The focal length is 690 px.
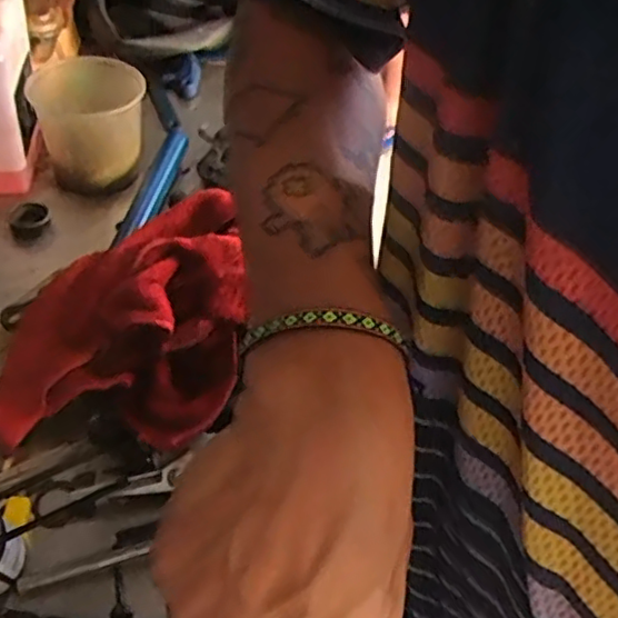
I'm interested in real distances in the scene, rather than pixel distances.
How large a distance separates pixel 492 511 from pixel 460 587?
0.051 meters

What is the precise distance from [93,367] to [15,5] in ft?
1.260

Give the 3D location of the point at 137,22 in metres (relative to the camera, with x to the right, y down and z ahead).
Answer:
(-0.232, -0.386, 0.918)

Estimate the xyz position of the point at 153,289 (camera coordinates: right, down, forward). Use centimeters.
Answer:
(-10.8, -1.4, 47.2)

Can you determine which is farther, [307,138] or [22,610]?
[22,610]

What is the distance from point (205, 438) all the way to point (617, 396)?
327 mm

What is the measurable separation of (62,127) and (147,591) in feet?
1.451

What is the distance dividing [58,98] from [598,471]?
2.094ft

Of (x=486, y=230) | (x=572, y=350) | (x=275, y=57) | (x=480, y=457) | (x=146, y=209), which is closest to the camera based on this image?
(x=572, y=350)

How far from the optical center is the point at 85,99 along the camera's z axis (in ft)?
2.350

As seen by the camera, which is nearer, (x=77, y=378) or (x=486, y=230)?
(x=486, y=230)

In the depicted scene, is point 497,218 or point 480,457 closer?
point 497,218

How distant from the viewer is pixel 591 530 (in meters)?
0.244

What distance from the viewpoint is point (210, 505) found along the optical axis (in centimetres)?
23.7

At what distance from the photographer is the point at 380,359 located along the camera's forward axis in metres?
0.238

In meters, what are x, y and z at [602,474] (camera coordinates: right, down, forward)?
(0.097, 0.055, 0.234)

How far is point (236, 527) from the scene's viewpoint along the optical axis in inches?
9.04

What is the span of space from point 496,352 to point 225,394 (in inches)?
11.26

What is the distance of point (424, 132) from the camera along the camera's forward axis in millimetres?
271

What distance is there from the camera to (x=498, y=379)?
0.269m

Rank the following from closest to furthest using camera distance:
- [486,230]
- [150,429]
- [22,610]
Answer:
[486,230]
[22,610]
[150,429]

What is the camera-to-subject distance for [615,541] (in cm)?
23.9

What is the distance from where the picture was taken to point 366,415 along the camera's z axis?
0.230 meters
